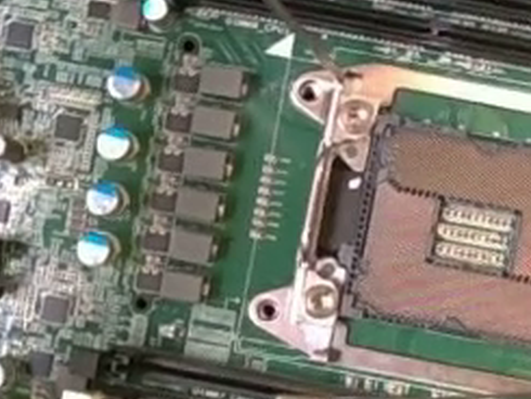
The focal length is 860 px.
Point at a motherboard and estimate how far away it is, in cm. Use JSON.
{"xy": [209, 259], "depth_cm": 21.1}
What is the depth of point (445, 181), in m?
0.214
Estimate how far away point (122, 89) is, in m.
0.209
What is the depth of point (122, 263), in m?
0.219
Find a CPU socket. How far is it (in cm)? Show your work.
Location: (493, 241)
Edges: (448, 385), (504, 87)
Size in pixels = sqrt((504 - 448)**2 + (385 - 87)**2) = 303 px
Actual size ~ 7.7 cm
Distance from the camera = focal length * actual size / size in pixels = 860 * 7.7 / 303 = 21.9 cm
